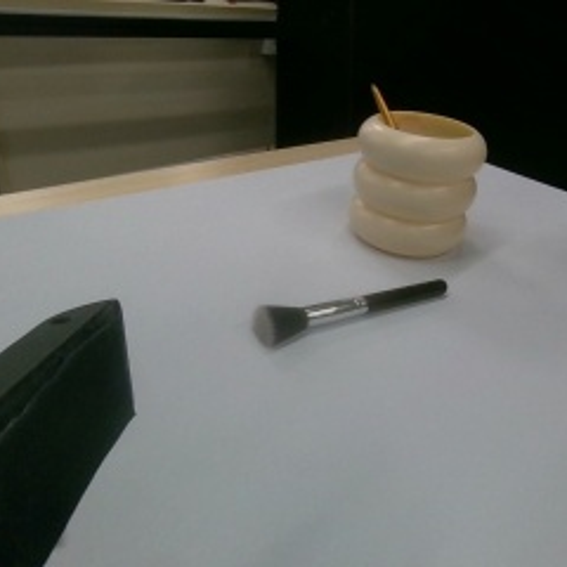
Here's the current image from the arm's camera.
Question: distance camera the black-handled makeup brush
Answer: 33.2 centimetres

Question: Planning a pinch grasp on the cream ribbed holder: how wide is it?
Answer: 9.3 centimetres

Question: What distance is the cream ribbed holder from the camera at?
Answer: 38.5 centimetres

